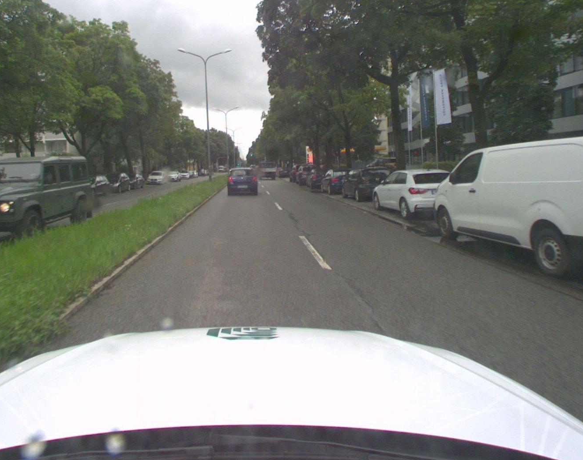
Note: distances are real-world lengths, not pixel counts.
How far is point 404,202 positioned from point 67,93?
60.6ft

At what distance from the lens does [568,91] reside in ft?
121

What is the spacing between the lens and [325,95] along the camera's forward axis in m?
30.3

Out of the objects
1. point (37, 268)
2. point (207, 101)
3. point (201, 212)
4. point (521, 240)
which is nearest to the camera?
point (37, 268)

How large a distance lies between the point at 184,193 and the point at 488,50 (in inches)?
500

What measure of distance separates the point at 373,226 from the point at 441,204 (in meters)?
2.13

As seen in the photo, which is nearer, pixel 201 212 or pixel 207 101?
pixel 201 212

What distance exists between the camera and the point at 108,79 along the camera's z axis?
32.1 meters

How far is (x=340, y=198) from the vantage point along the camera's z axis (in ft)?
67.8

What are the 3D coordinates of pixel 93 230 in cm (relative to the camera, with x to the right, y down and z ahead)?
(-380, 3, 782)

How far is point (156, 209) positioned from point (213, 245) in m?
3.97

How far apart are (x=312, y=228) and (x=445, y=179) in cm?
328

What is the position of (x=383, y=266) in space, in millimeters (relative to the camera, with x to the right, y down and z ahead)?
(1321, 509, 6829)

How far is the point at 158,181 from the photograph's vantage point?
1871 inches

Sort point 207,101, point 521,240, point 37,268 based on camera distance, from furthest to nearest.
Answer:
point 207,101 → point 521,240 → point 37,268

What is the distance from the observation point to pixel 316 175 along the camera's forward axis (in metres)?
29.6

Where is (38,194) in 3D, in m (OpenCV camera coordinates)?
(-5.72, -0.74, 8.98)

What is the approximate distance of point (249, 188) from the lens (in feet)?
73.6

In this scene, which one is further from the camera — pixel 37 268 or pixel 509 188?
pixel 509 188

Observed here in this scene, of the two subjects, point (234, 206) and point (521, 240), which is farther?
point (234, 206)

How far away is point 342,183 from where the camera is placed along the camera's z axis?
2328cm

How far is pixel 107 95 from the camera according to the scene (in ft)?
94.1

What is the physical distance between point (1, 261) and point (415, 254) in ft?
20.9
